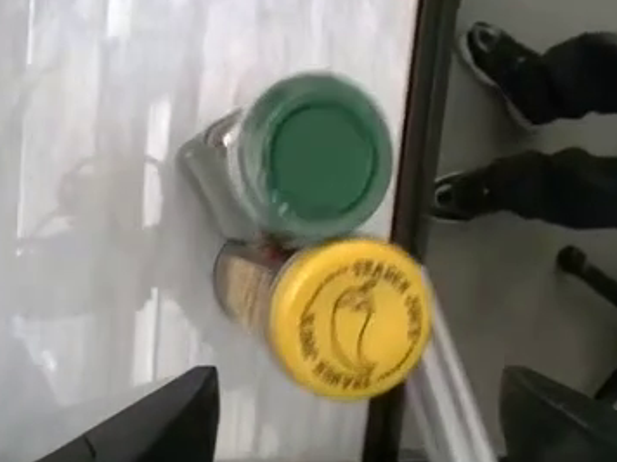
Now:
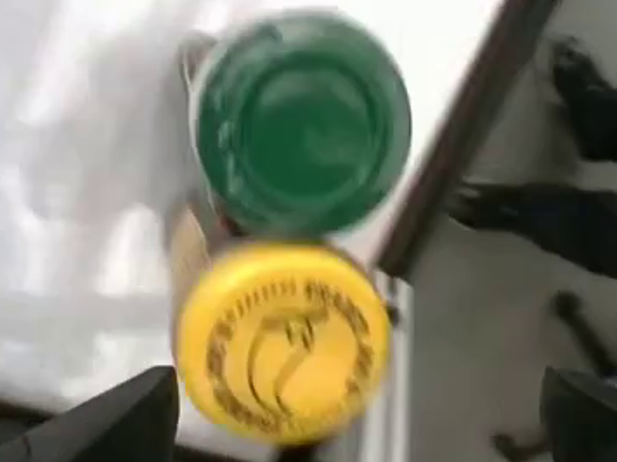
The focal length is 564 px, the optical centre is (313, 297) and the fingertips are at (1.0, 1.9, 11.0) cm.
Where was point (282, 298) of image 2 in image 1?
[340, 281]
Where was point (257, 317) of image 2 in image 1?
[328, 301]
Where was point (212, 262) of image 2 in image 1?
[278, 274]
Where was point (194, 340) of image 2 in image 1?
[287, 335]
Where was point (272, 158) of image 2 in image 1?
[301, 182]
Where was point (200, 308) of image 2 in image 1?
[284, 308]
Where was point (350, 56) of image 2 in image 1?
[333, 94]
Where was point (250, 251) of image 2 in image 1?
[305, 254]
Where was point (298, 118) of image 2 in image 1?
[311, 149]
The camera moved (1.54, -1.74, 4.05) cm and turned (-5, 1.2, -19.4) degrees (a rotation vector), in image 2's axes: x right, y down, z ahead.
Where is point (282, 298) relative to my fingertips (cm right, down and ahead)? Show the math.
In image 1: (340, 281)
Lens distortion: small
Without the rotation = (340, 281) rotated by (5, -1.2, 19.4) degrees = (341, 240)
Shift in x = 341 - 282 = 59 px
Pixels from centre = 341 - 313 = 28 px
Depth = (focal length × move right - pixels from centre × move ahead) / shift = (564 × 1.54 - 28 × 4.05) / 59 = (868.56 - 113.4) / 59 = 755.16 / 59 = 12.8 cm
Right of the camera = (x - centre x) × depth / focal length = (282 - 313) × 12.8 / 564 = -0.7 cm
Down from the camera = (y - centre y) × depth / focal length = (298 - 297) × 12.8 / 564 = 0.0 cm
From the fingertips = (right, down, depth) - fingertips = (-0.7, 0.0, 12.8) - (1.0, 1.9, 11.0) = (-1.7, -1.9, 1.8) cm
Between the fingers? no
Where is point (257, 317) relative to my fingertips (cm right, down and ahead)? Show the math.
In image 1: (328, 301)
Lens distortion: small
Without the rotation = (328, 301) rotated by (5, -1.2, 19.4) degrees = (323, 255)
Shift in x = 323 - 257 = 66 px
Pixels from centre = 323 - 313 = 10 px
Depth = (focal length × move right - pixels from centre × move ahead) / shift = (564 × 1.54 - 10 × 4.05) / 66 = (868.56 - 40.5) / 66 = 828.06 / 66 = 12.5 cm
Right of the camera = (x - centre x) × depth / focal length = (257 - 313) × 12.5 / 564 = -1.2 cm
Down from the camera = (y - centre y) × depth / focal length = (317 - 297) × 12.5 / 564 = 0.4 cm
From the fingertips = (right, down, depth) - fingertips = (-1.2, 0.4, 12.5) - (1.0, 1.9, 11.0) = (-2.2, -1.5, 1.5) cm
Between the fingers? no
